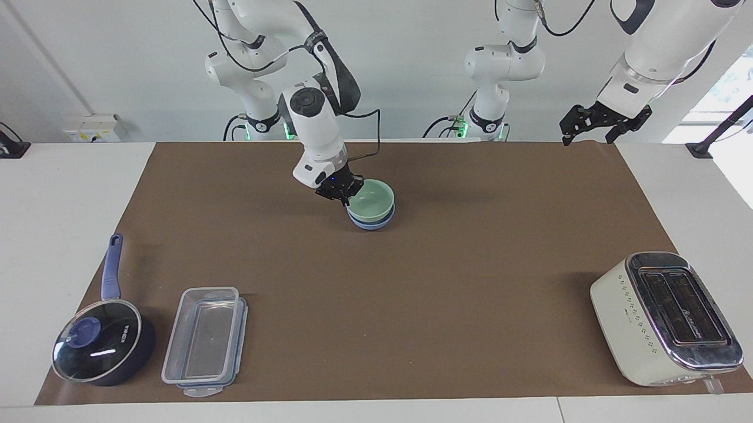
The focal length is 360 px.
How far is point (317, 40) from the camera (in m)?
0.772
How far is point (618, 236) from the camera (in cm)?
104.5
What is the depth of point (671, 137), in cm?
214.1
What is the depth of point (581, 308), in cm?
91.7
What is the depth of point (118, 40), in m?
1.552
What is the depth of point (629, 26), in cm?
55.0
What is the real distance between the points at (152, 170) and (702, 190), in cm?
176.9
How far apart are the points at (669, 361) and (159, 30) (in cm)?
199.9
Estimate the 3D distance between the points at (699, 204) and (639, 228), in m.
0.260
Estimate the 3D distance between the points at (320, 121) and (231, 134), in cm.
88.0
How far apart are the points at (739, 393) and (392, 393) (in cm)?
78.3
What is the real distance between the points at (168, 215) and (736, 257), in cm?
162.8
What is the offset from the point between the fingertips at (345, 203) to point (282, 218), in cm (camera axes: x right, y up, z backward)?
-19.2, -4.3, -6.9
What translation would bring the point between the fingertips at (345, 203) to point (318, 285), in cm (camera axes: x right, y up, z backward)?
-6.6, -21.5, 4.9
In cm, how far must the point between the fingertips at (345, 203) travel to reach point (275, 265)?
25.2
